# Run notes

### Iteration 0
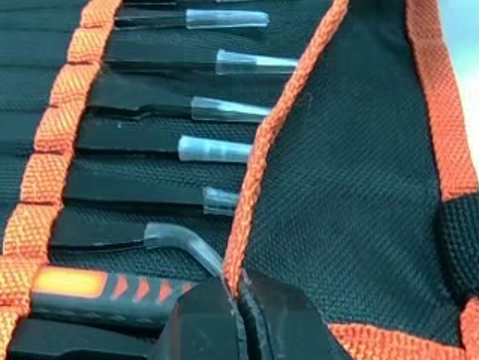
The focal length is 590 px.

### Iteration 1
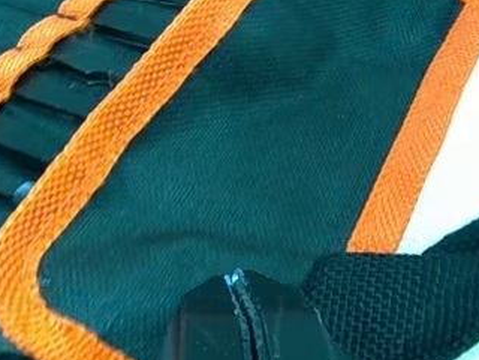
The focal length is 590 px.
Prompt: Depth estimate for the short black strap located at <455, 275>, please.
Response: 10.4 cm

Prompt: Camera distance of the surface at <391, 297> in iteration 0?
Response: 11.6 cm

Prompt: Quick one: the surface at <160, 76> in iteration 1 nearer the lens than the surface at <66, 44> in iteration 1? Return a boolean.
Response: true

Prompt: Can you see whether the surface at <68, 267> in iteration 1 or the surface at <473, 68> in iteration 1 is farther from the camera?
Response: the surface at <473, 68> in iteration 1

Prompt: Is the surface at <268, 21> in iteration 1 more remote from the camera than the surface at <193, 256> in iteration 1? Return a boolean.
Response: true

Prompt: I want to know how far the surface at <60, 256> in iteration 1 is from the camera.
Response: 10.1 cm

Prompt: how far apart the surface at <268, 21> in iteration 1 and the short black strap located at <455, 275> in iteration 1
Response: 7.1 cm

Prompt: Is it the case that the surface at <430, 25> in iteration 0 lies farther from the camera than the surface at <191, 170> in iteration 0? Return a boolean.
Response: true

